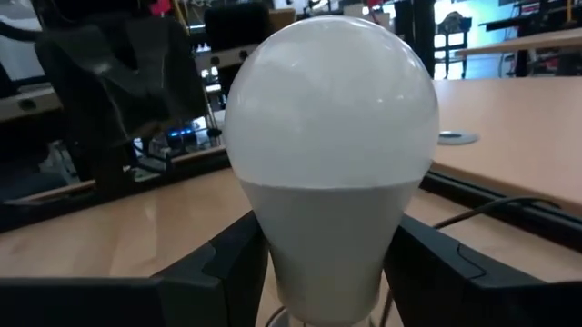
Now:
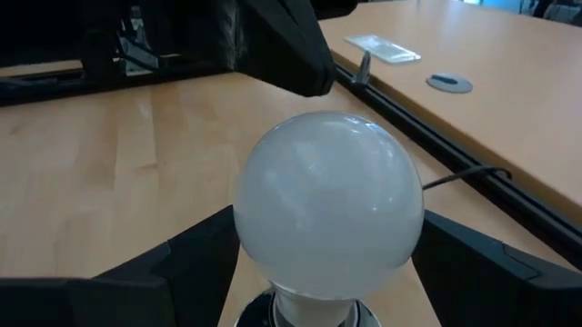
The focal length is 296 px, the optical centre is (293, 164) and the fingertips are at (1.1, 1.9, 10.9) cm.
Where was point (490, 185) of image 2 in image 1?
[526, 215]
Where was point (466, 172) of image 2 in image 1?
[489, 205]
